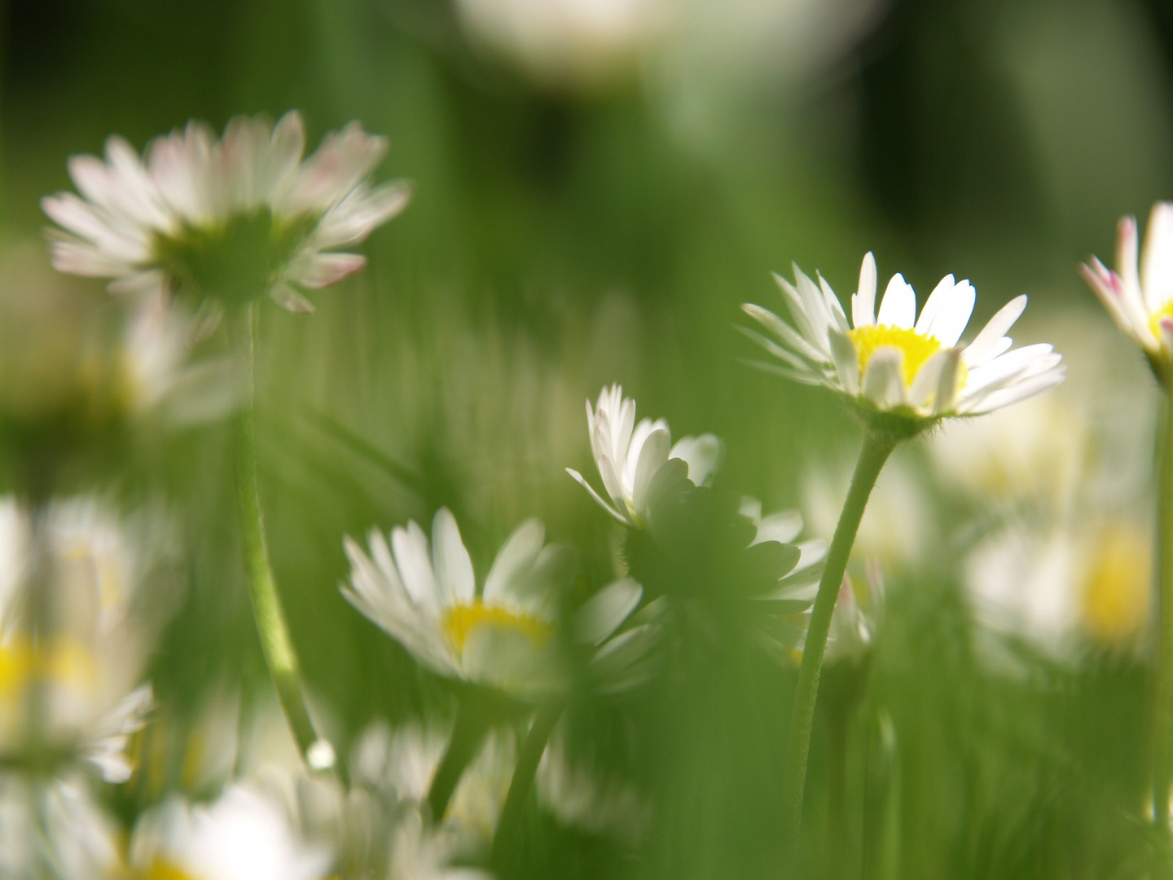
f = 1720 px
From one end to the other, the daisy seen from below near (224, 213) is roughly 2.3cm.
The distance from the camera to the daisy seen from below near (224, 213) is 10.7cm.
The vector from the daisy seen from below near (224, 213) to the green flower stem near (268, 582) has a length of 2.4cm.
